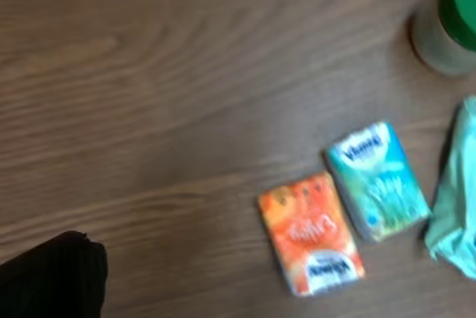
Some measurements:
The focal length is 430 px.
What would the teal tissue pack near (366, 159) measure tip to tip?
Options: 16 cm | 7 cm | 35 cm | 76 cm
Answer: 7 cm
From this photo, how wide is the teal tissue pack near (366, 159)?
Options: 2 cm | 3 cm | 1 cm | 5 cm
Answer: 5 cm
